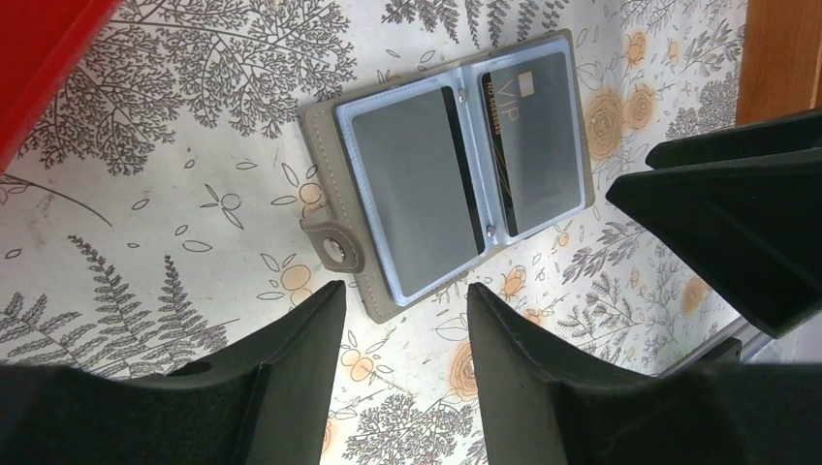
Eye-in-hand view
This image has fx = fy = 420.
How far in front of the tool tip does the small grey folding card holder seen at column 449, row 147 sit along the approach axis, ignoring sideways offset?
Close to 0.073 m.

Side offset from my fingertips to the small grey folding card holder seen at column 449, row 147?
Looks like 0.019 m to the right.

